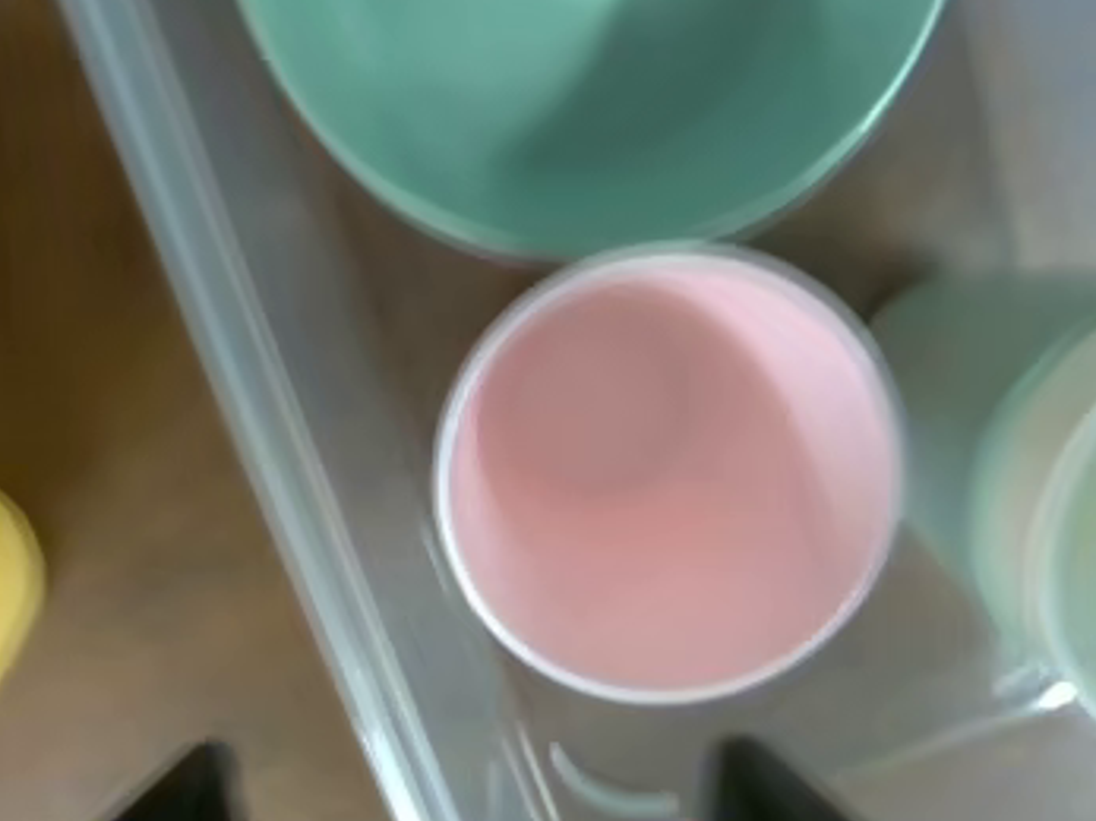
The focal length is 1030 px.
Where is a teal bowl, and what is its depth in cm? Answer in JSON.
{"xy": [592, 45], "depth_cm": 21.7}
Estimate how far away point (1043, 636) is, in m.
0.16
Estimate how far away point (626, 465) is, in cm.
25.0
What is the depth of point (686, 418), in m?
0.24
